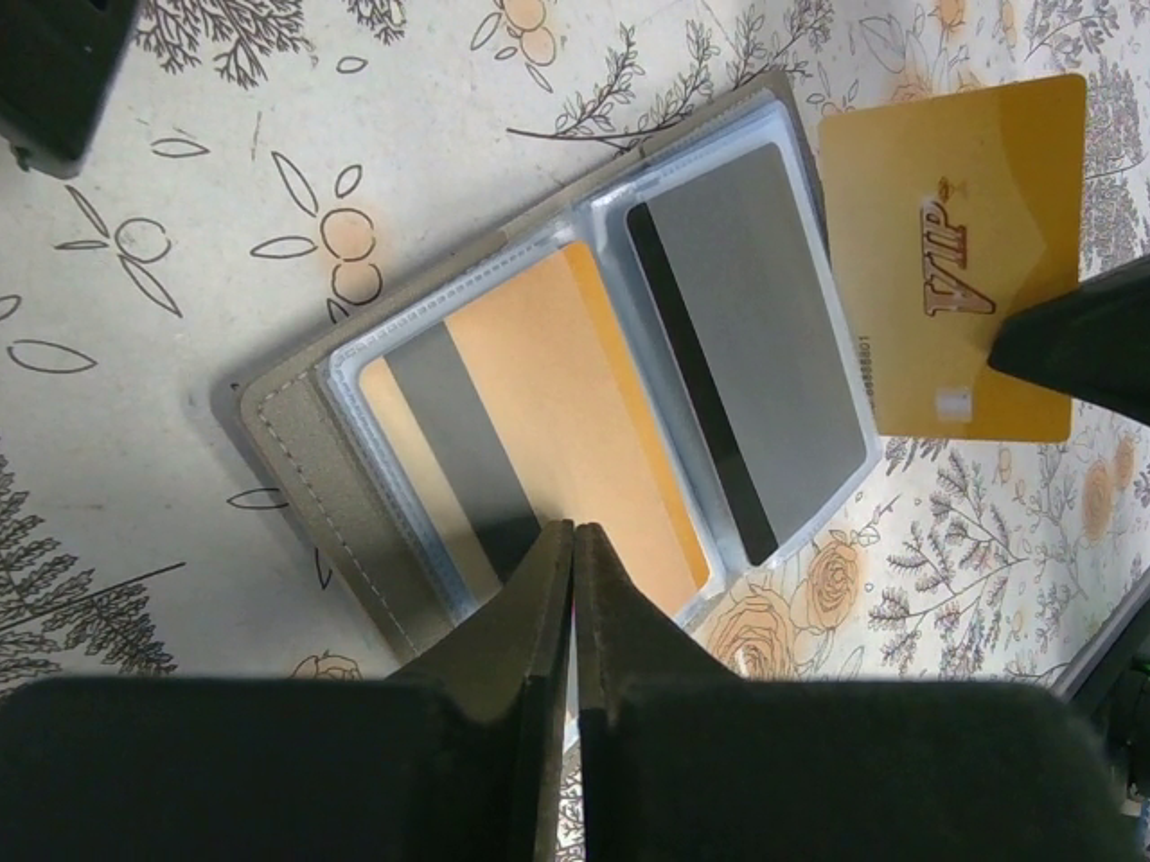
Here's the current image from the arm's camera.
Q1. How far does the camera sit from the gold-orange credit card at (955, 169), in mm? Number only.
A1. 171

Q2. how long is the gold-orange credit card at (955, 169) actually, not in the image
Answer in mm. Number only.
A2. 83

